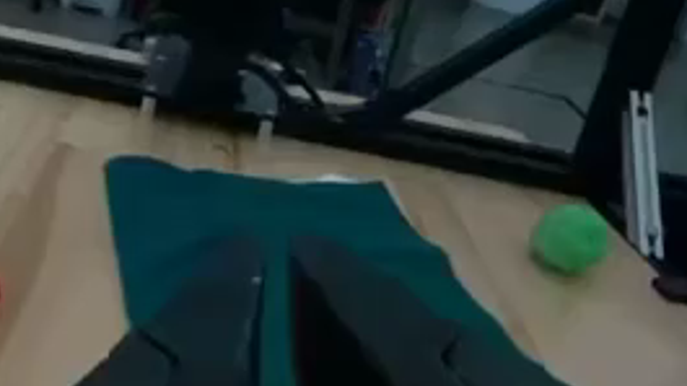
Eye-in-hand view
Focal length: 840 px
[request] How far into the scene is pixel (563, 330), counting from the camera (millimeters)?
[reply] It's roughly 568 millimeters from the lens.
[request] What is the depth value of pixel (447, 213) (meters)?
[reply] Around 0.703 meters.
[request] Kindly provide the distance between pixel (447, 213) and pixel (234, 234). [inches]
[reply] ~8.5 inches
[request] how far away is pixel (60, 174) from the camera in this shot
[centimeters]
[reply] The camera is 57.5 centimeters from pixel (60, 174).
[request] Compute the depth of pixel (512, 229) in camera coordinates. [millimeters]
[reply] 711 millimeters, roughly.
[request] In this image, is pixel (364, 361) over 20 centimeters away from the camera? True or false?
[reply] False
